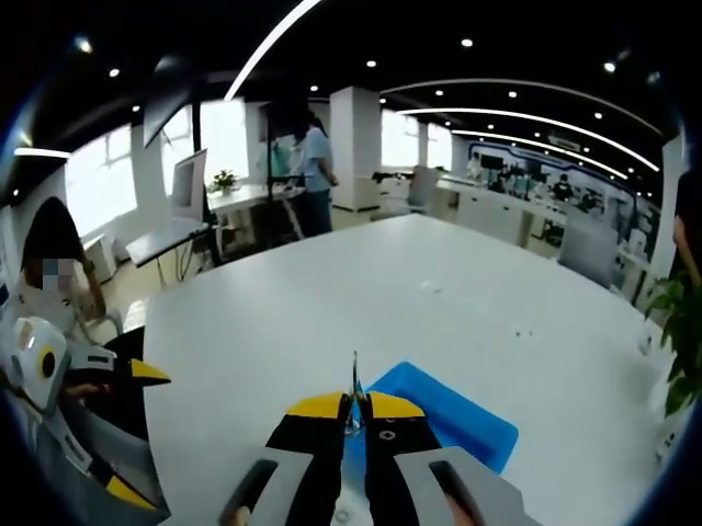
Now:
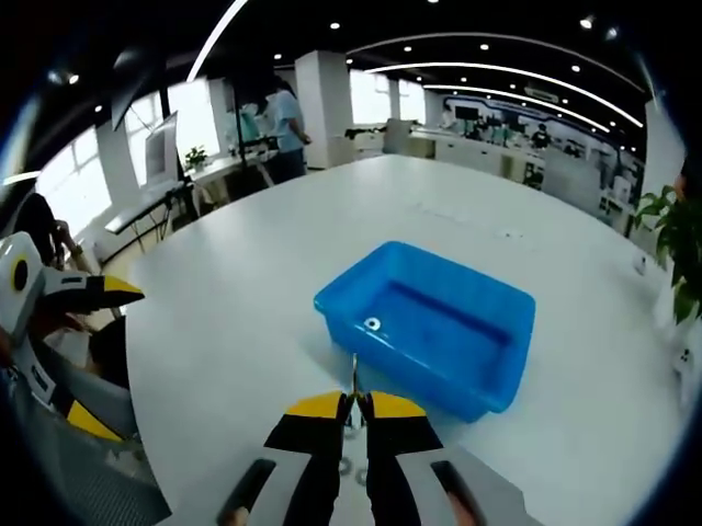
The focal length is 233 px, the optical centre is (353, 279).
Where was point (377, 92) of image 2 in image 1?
[407, 135]
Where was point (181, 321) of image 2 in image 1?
[198, 386]
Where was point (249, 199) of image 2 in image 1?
[270, 254]
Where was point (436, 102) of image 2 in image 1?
[462, 148]
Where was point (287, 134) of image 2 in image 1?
[315, 174]
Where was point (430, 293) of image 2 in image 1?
[428, 404]
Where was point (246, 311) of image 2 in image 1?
[260, 394]
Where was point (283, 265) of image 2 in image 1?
[298, 350]
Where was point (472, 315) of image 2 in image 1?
[461, 427]
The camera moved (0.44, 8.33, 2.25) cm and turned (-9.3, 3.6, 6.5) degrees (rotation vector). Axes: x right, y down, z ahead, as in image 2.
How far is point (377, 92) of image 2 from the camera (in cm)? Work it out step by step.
Same point in image 1: (407, 135)
Lens distortion: too large to triangulate
Depth by eye ≈ 379.1 cm
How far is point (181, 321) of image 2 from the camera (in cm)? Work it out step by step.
Same point in image 1: (198, 386)
Lens distortion: too large to triangulate
Depth by eye ≈ 24.3 cm
